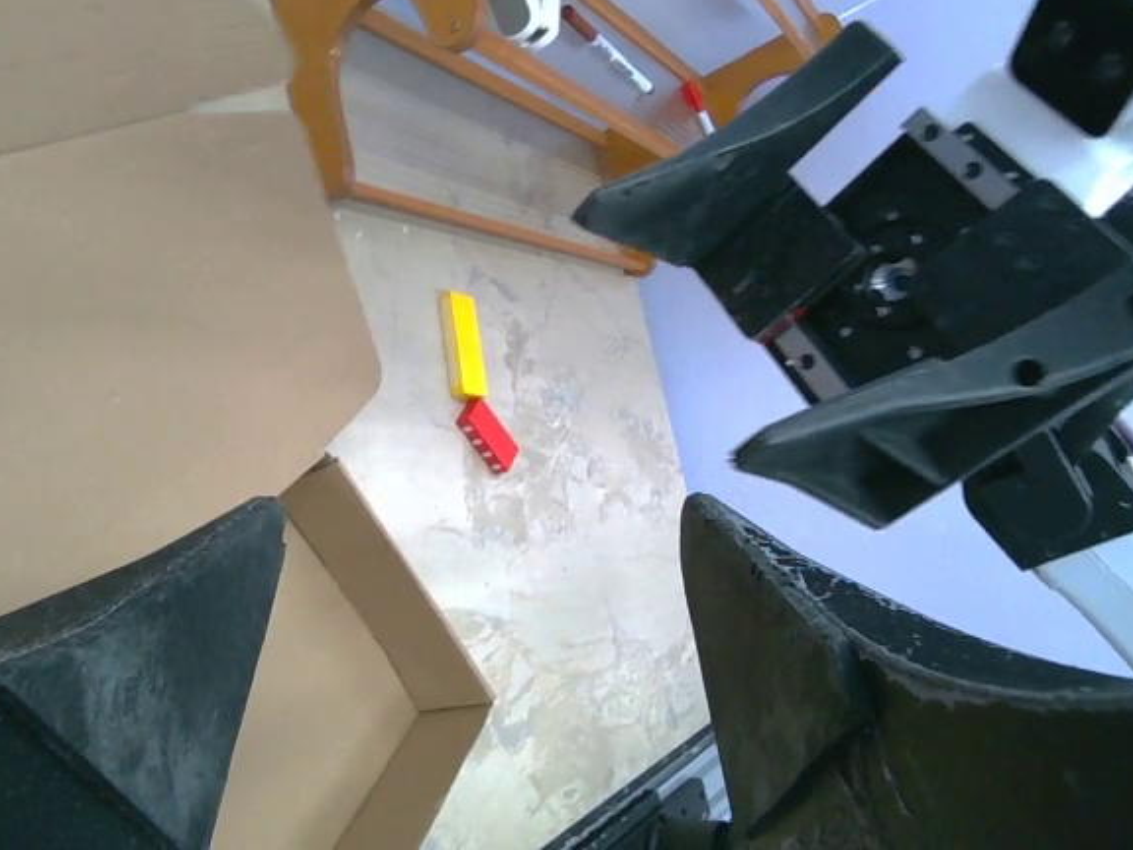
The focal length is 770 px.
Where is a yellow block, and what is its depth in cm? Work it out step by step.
Position in the image: (463, 339)
Opposite edges: (456, 292), (470, 397)
Span in the image = √((470 − 456)² + (397 − 292)²) = 106 px
Actual span ≈ 8.9 cm
Depth = focal length × actual span ÷ span in the image = 770 × 8.9 ÷ 106 = 64.7 cm
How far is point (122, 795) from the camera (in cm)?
8.6
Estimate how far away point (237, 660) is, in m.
0.122
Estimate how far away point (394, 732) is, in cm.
47.1
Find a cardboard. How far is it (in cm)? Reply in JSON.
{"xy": [126, 329], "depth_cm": 31.4}
